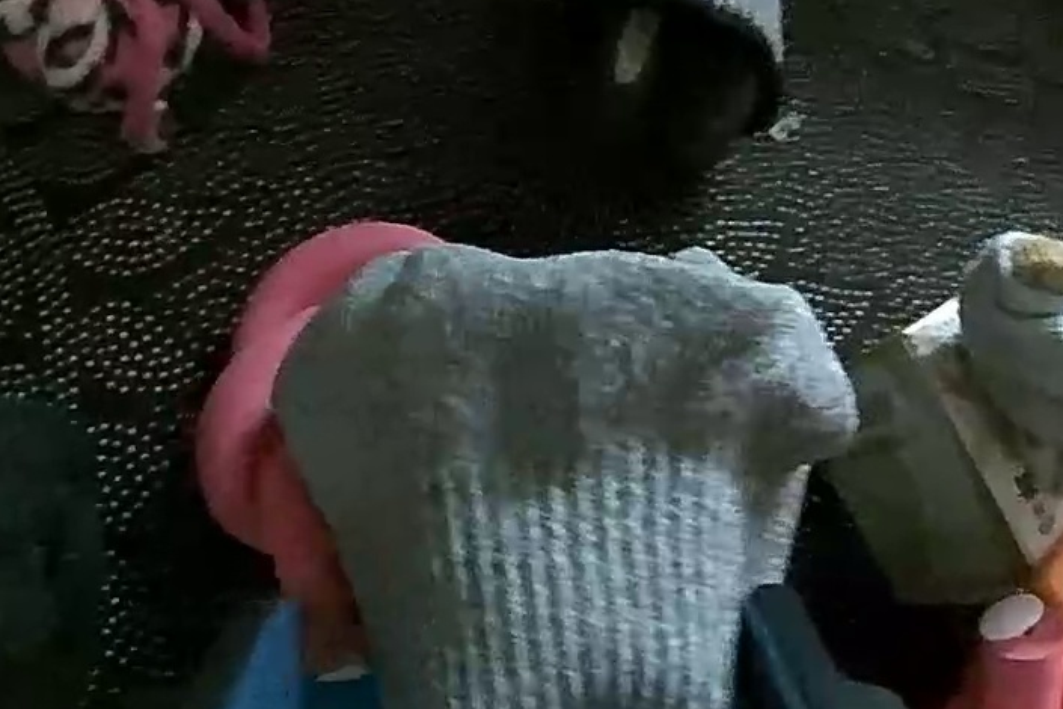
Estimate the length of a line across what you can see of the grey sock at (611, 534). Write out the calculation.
Actual span ≈ 5.6 cm
Endpoints: (362, 612), (803, 476)
Apparent span = √((803 − 362)² + (612 − 476)²) = 461 px
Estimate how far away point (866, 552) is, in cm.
18.3
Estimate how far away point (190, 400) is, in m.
0.166
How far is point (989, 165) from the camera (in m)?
0.226
